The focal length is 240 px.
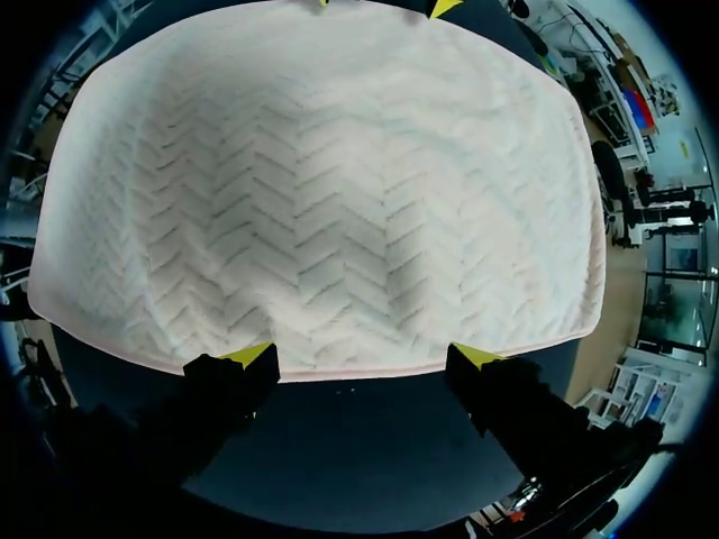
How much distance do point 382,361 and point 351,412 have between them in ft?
0.15

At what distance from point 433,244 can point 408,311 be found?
4.5 centimetres

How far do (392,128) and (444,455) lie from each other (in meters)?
0.27

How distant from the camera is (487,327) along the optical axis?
0.507 feet

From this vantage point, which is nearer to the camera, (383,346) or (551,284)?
(383,346)

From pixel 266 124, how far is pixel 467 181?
14.4cm

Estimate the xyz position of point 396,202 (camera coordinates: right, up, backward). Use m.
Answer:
(0.019, 0.040, -0.141)

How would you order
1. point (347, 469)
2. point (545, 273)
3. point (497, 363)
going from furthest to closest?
1. point (545, 273)
2. point (347, 469)
3. point (497, 363)

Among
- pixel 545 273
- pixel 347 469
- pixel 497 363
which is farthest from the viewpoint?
pixel 545 273

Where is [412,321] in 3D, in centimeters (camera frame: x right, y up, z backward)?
(3.0, -3.4, -14.4)

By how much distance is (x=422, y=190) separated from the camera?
0.474 feet

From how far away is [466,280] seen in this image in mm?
151

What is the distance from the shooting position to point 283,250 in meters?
0.13

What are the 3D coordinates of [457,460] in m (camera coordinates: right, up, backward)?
(0.090, -0.189, -0.159)

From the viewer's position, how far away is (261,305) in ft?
0.41

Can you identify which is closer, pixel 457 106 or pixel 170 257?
pixel 170 257

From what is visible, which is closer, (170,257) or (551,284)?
(170,257)

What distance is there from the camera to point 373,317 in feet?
0.46

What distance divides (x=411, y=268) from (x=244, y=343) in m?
0.11

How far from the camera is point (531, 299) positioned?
162 mm

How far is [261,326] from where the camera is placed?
0.12m

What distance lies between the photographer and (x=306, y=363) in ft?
0.43

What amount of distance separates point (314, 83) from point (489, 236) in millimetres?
169
